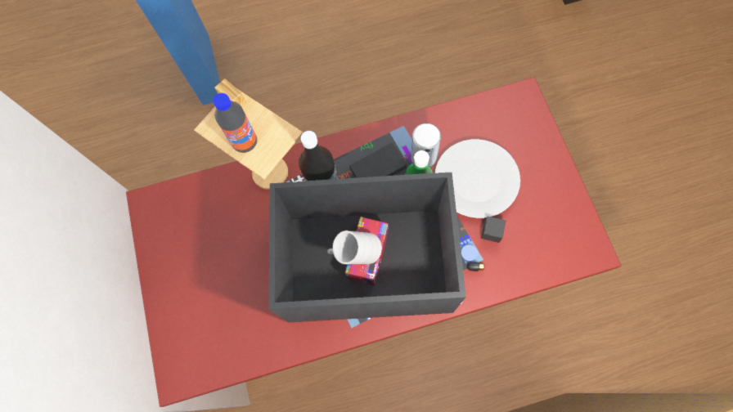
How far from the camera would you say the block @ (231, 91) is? 3.7 feet.
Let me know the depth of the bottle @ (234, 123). 3.4 feet.
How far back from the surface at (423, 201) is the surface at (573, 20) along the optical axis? 4.0 feet.
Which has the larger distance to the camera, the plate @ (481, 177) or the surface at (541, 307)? The surface at (541, 307).
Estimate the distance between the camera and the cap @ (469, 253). 4.2 feet.
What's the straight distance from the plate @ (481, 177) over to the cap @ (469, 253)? 0.7 feet.
